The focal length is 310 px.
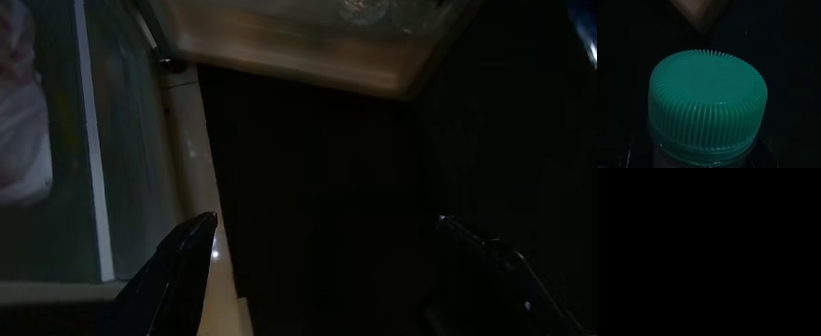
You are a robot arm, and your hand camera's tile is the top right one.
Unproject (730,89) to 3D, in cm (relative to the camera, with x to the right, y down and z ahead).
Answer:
(0.5, 0.1, 7.2)

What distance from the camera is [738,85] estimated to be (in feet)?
0.241

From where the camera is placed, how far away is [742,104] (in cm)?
6.9

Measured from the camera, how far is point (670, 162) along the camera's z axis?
74 millimetres

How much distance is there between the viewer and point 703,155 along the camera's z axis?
7.1 centimetres

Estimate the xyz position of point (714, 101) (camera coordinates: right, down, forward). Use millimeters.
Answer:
(1, 4, 68)

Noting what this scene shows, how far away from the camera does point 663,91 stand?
0.226ft

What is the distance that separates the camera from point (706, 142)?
0.069 meters

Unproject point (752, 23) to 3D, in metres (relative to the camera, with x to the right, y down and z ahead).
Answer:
(0.113, -0.161, 0.836)

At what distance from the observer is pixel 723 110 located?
66 mm

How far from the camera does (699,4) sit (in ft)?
2.227

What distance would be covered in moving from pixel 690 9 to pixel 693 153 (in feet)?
2.159

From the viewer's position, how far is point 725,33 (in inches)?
31.60
